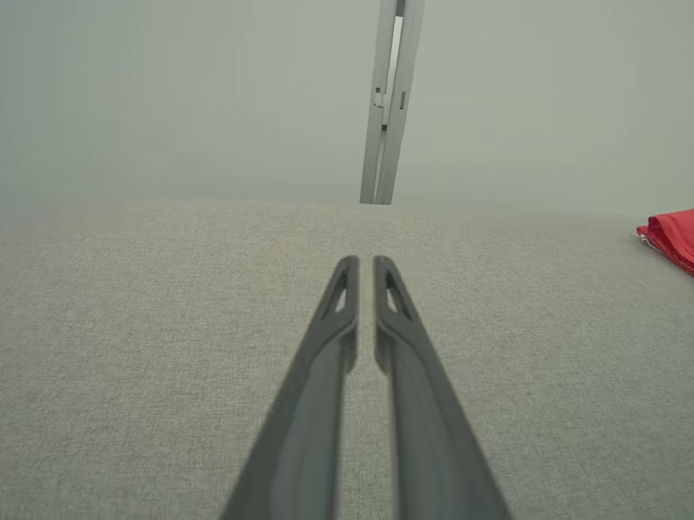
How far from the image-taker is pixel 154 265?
34.0 centimetres

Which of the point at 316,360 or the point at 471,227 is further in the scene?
the point at 471,227

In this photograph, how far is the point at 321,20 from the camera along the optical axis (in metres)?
0.654

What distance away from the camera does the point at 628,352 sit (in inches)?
11.53

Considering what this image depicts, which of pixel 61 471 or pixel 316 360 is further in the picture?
pixel 61 471

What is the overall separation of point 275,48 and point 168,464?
71.1 centimetres

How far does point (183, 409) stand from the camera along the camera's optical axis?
222 mm

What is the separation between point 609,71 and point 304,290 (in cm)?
89.2

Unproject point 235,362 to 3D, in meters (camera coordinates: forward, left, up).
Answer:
(0.253, 0.079, -0.072)

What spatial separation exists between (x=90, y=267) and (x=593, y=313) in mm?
481

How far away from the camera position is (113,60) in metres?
0.651

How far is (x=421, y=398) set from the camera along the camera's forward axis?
6.3 centimetres

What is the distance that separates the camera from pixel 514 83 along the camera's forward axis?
745 mm

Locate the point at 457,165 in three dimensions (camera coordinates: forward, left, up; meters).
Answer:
(0.832, -0.265, 0.229)

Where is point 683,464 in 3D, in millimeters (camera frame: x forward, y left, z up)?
(222, -225, -137)

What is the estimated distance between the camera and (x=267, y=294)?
315 mm

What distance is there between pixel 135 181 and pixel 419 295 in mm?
735

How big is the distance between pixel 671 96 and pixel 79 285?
1.215m

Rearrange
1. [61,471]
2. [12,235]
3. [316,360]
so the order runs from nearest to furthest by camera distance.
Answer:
[316,360], [61,471], [12,235]

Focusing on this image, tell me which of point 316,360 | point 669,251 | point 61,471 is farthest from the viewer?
point 669,251

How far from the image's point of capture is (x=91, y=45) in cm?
63.4

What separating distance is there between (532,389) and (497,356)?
0.108ft
